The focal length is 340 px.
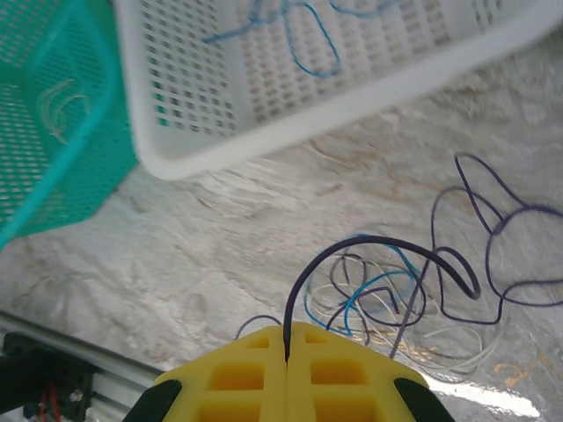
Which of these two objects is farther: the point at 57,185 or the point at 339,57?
the point at 57,185

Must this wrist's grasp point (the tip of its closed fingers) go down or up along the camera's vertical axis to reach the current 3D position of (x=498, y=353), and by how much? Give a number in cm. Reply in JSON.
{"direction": "down", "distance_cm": 5.8}

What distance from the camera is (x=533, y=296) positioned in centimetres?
21.7

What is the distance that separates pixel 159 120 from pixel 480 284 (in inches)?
10.02

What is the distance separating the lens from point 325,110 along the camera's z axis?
17.9cm

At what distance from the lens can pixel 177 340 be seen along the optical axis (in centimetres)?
35.4

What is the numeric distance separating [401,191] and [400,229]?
0.094 feet

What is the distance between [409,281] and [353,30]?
20.5 cm

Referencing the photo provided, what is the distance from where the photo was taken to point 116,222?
41.1cm

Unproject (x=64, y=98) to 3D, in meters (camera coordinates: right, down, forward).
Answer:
(-0.302, -0.157, 0.470)

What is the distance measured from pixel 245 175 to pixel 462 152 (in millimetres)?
184

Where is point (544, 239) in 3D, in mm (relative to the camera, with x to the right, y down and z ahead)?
(167, 18, 216)

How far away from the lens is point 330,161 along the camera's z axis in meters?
0.29

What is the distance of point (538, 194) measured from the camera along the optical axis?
0.719 feet

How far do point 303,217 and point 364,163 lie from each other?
6.8cm

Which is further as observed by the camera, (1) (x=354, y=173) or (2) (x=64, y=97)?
(2) (x=64, y=97)

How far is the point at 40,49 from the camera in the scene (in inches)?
19.88

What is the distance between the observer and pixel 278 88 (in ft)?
1.02

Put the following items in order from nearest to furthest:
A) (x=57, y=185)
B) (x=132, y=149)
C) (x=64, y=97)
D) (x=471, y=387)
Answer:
(x=471, y=387), (x=57, y=185), (x=132, y=149), (x=64, y=97)

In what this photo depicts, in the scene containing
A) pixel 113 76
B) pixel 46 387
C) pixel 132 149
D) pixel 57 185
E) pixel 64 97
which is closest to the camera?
pixel 113 76

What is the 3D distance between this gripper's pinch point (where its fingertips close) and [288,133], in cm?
12.3

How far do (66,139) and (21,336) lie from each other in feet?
0.94

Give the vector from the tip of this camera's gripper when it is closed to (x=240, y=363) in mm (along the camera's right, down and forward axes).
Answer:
(-10, -4, -22)

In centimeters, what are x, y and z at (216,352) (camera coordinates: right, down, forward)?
(-1.4, 3.1, 7.5)

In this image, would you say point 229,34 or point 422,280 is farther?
point 229,34

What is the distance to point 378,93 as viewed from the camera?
0.549 ft

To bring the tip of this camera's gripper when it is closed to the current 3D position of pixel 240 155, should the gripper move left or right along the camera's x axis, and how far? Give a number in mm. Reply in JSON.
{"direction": "left", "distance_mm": 26}
